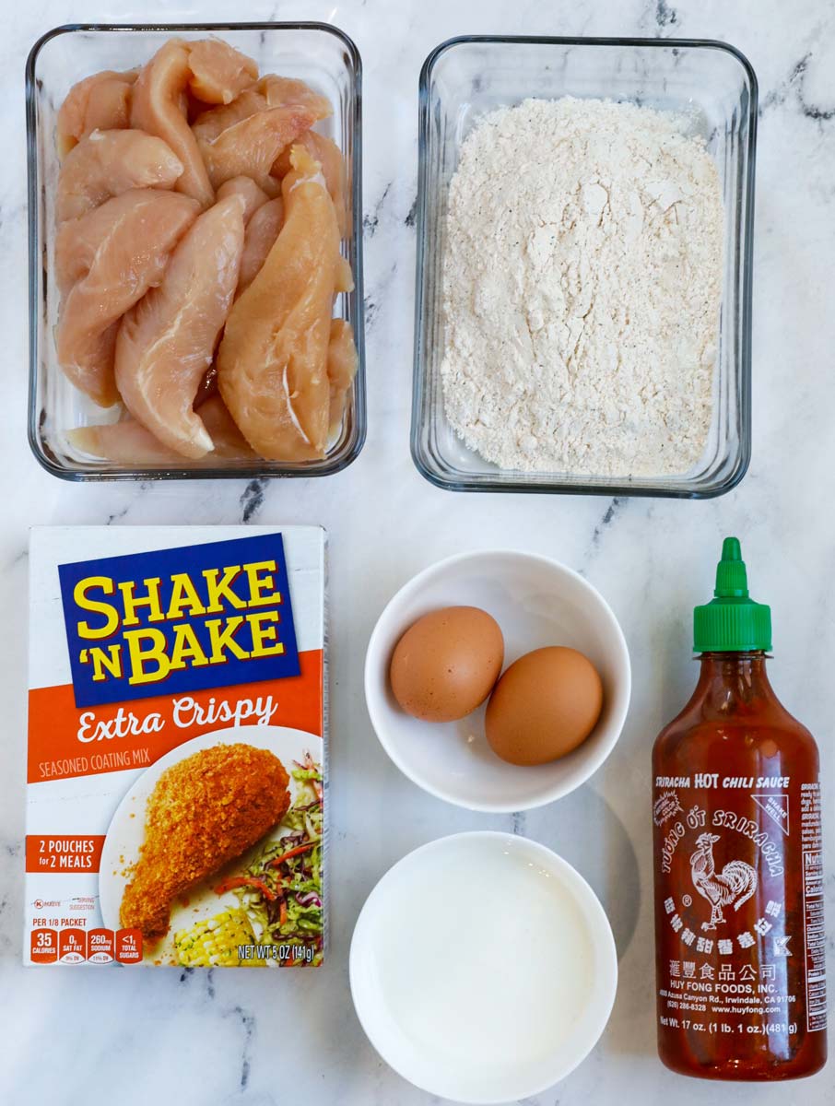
Judging by the image, how wide do you think the brown egg at (543, 706) is?
In reality, the brown egg at (543, 706) is 1.6 inches wide.
I'd like to know the width of the white bowl at (524, 629).
Side to side, the width of the white bowl at (524, 629) is about 4.3 inches.
The shake 'n bake box at (177, 746) — real length?
Tip to tip, the shake 'n bake box at (177, 746) measures about 7.2 inches.
Sanity check: how long is the plastic squeeze bottle at (736, 861) really?
The longest visible dimension of the plastic squeeze bottle at (736, 861) is 8.6 inches.
Looking at the clear glass rectangular dish at (614, 78), how wide is it?
The width of the clear glass rectangular dish at (614, 78) is 5.7 inches.
How much is the width of the shake 'n bake box at (177, 746)?
To fit around the shake 'n bake box at (177, 746), the fingers should spread 4.8 inches.
Width of the plastic squeeze bottle at (736, 861) greater than 5 inches?
no
